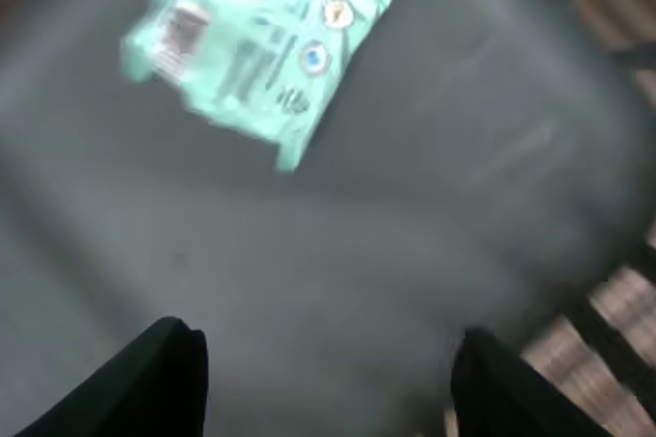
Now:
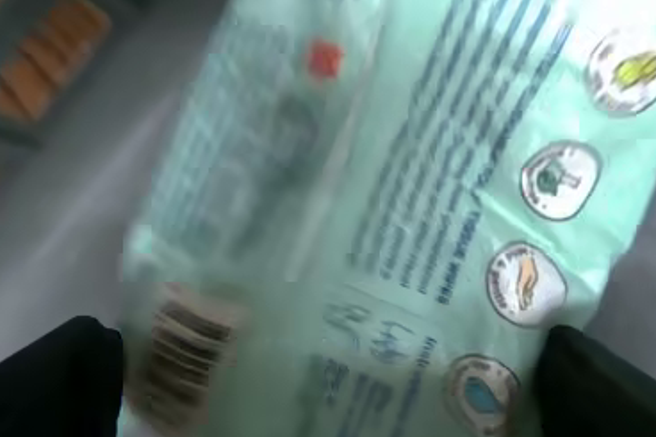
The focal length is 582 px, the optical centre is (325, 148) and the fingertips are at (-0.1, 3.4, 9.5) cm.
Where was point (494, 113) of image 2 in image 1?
out of view
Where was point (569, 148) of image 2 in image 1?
out of view
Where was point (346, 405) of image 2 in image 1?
[254, 61]
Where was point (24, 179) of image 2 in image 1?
out of view
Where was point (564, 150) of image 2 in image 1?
out of view
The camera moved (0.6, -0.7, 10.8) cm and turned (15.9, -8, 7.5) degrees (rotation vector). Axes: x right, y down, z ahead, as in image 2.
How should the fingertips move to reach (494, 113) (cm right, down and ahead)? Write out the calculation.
Match in image 1: out of view, so can't triangulate
Depth ≈ 8.9 cm
Right of the camera = (x - centre x) · depth / focal length = (494 - 325) · 8.9 / 582 = 2.6 cm
Down from the camera = (y - centre y) · depth / focal length = (113 - 148) · 8.9 / 582 = -0.5 cm
Offset = (right, down, depth) - fingertips = (2.6, -0.5, 8.9) - (-0.1, 3.4, 9.5) = (2.7, -3.9, -0.6) cm
Between the fingers? no
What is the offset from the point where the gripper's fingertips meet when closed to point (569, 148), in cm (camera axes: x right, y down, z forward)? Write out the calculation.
Match in image 1: out of view, so can't triangulate
Depth ≈ 8.7 cm
Right of the camera = (x - centre x) · depth / focal length = (569 - 325) · 8.7 / 582 = 3.6 cm
Down from the camera = (y - centre y) · depth / focal length = (148 - 148) · 8.7 / 582 = 0.0 cm
Offset = (right, down, depth) - fingertips = (3.6, 0.0, 8.7) - (-0.1, 3.4, 9.5) = (3.7, -3.4, -0.8) cm
Between the fingers? no
